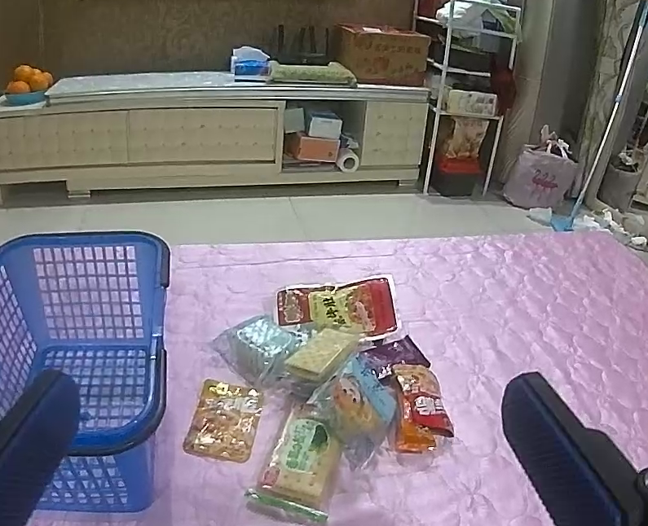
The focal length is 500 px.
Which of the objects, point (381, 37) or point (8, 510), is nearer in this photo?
point (8, 510)

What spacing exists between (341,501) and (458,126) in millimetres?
1695

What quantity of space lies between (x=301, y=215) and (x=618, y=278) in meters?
1.164

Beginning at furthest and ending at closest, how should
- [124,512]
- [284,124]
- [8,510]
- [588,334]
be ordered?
[284,124]
[588,334]
[124,512]
[8,510]

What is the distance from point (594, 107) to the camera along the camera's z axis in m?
1.832

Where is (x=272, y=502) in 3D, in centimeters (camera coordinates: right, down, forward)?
(-3.7, 18.9, 35.8)

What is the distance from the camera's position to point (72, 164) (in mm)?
1567

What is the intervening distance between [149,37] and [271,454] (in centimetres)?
179.4

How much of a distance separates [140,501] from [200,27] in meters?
1.828

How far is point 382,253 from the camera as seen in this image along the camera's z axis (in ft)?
2.315

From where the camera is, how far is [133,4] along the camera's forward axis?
1629 millimetres

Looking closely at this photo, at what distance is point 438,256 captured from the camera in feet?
2.349

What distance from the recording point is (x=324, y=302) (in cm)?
54.5

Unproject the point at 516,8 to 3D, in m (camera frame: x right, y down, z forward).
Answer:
(0.741, -0.937, 1.602)

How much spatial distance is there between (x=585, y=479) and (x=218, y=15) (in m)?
1.992

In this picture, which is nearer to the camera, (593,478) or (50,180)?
(593,478)

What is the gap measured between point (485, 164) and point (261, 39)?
1.042m

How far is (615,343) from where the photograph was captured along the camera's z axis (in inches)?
22.15

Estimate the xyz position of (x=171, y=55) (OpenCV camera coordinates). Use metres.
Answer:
(-0.595, -0.813, 1.780)

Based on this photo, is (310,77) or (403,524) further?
(310,77)

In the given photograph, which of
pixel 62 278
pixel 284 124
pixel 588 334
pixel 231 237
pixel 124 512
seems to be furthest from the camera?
pixel 284 124

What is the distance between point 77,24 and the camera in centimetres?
161.2

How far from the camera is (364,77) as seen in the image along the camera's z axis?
175.6cm
